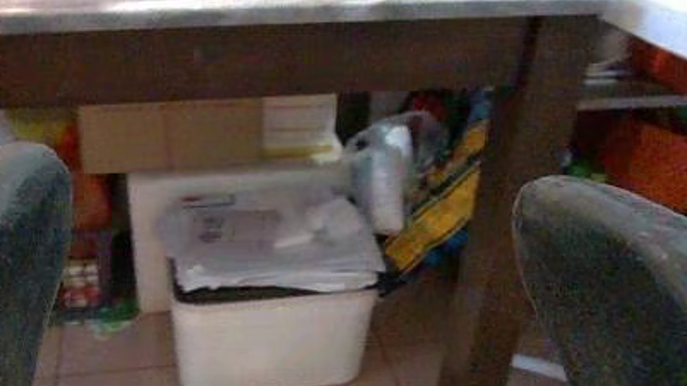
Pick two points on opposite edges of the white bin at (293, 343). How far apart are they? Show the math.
Real span ≈ 27.9 cm
Edge pixels: (175, 349), (365, 340)
Apparent span = √((365 − 175)² + (349 − 340)²) = 190 px
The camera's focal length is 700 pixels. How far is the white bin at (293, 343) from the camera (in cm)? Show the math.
Depth = focal length × real span ÷ apparent span = 700 × 27.9 ÷ 190 = 102.8 cm
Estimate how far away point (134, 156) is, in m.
1.087
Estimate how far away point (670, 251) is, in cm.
7.2
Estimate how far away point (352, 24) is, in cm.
58.1
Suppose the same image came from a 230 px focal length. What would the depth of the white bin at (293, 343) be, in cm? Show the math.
Depth = focal length × real span ÷ apparent span = 230 × 27.9 ÷ 190 = 33.8 cm
